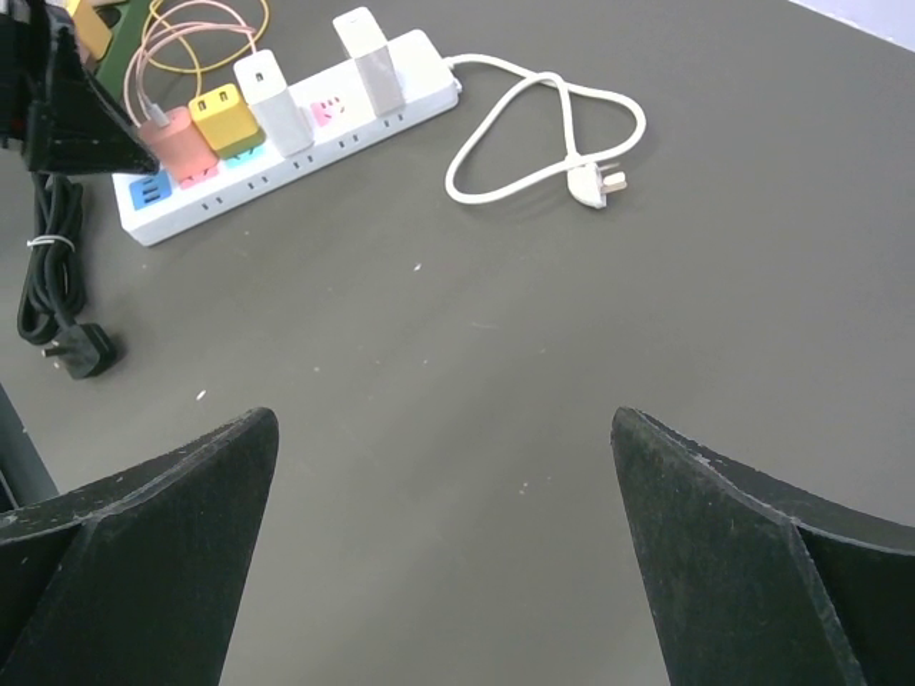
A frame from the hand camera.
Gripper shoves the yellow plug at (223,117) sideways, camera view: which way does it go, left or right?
left
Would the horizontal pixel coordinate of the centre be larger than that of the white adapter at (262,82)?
yes
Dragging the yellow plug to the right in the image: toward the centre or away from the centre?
toward the centre
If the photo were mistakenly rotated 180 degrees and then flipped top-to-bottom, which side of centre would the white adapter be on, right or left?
right
